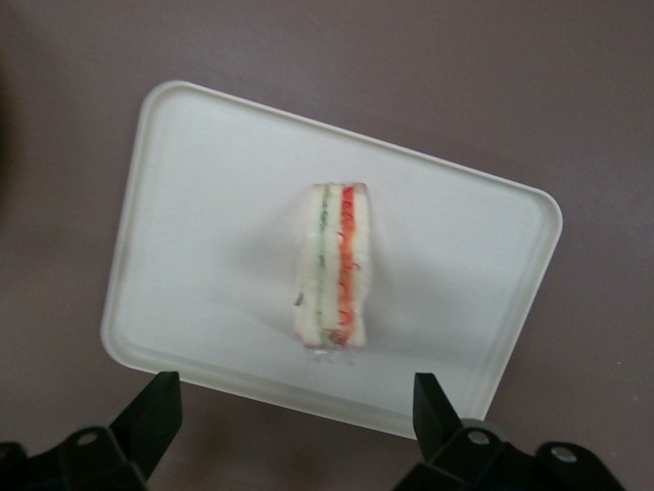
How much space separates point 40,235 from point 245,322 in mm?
202

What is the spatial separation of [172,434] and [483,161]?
32.1cm

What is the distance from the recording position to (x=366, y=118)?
13.52 inches

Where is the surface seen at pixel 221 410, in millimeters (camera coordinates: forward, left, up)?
(396, 109, -160)

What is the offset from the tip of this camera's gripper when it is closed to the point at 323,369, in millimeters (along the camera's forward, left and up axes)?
(225, -6, -64)

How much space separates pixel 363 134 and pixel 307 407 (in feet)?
0.88

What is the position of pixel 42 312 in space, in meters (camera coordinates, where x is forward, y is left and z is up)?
(0.373, 0.272, -0.058)

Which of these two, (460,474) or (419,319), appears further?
(419,319)

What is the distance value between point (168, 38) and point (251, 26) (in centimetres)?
7.1

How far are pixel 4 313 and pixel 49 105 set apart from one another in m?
0.20

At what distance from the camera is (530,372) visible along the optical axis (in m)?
0.39

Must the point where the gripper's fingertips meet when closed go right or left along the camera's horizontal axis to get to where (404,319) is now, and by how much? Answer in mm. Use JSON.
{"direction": "right", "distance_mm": 83}

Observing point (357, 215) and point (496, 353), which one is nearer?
point (357, 215)

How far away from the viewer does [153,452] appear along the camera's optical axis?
12.7 cm

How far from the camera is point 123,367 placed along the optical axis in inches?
15.16

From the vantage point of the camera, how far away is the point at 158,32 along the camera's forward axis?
12.90 inches

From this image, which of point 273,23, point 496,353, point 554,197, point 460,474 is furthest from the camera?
point 496,353

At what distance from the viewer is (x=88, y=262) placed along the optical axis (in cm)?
36.4

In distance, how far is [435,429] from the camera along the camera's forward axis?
115mm

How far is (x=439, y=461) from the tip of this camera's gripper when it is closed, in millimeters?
80

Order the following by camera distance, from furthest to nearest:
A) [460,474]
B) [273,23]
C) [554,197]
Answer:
[554,197] > [273,23] > [460,474]

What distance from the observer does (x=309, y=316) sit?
0.30 m

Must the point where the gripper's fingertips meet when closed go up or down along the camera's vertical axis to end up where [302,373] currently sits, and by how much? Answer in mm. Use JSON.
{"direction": "down", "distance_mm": 68}

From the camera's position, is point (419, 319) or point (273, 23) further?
point (419, 319)

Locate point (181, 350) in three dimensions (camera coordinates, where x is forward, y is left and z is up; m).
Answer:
(0.381, 0.143, -0.096)

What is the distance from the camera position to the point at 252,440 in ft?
1.32

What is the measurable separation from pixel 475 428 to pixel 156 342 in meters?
0.34
